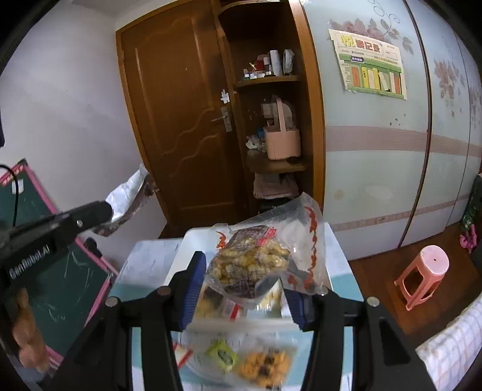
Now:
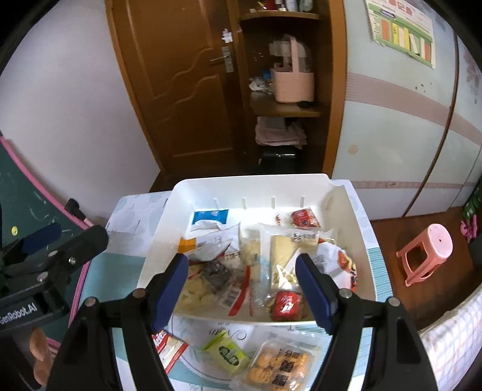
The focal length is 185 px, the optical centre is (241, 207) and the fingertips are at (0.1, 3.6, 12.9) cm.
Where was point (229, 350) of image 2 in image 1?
[225, 353]
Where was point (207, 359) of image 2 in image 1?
[207, 362]
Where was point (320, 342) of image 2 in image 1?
[298, 344]
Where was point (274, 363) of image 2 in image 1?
[259, 358]
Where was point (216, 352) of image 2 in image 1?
[215, 354]
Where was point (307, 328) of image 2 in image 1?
[287, 334]
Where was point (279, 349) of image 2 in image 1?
[263, 349]
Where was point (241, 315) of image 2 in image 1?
[237, 322]
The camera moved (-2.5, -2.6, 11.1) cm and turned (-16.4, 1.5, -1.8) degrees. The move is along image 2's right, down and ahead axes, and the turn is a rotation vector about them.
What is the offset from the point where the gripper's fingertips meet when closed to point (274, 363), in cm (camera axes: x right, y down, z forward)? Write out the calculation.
In image 1: (259, 358)
Lens distortion: noticeable, but triangulation still works here
Without the rotation = (259, 358) rotated by (16.4, -1.5, 1.8) degrees = (248, 285)
Shift in y = 285 - 363 = -78 px
Pixels from centre = 285 - 207 = 78 px
Depth = (focal length * move down - pixels from centre * move ahead) / shift = (185 * (-2.6) - 78 * 11.1) / (-78) = (-481 - 865.8) / (-78) = -1346.8 / (-78) = 17.3 cm
Right of the camera ~ 4.3 cm
Down from the camera ~ 20.4 cm
From the fingertips = (right, down, depth) - fingertips = (4.3, 20.4, 17.3) - (0.1, 3.6, 12.9) = (4.2, 16.8, 4.4) cm
Between the fingers? no
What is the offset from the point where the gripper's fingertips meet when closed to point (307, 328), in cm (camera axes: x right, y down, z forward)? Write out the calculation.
In image 1: (287, 334)
Lens distortion: too large to triangulate
Depth by eye ~ 22.1 cm
Right of the camera ~ 9.9 cm
Down from the camera ~ 18.4 cm
From the fingertips = (right, down, depth) - fingertips = (9.9, 18.4, 22.1) - (0.1, 3.6, 12.9) = (9.8, 14.8, 9.2) cm
Between the fingers? no
